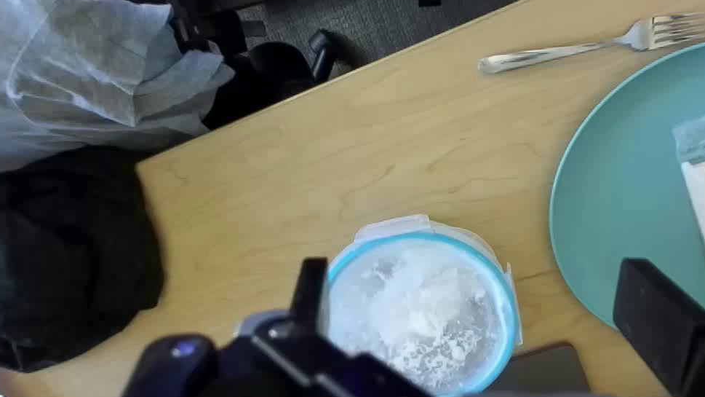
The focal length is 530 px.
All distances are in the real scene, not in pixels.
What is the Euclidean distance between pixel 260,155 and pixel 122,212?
0.138m.
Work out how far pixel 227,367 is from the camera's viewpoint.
0.112m.
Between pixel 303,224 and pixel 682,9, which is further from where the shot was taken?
Pixel 303,224.
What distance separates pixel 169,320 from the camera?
0.548m.
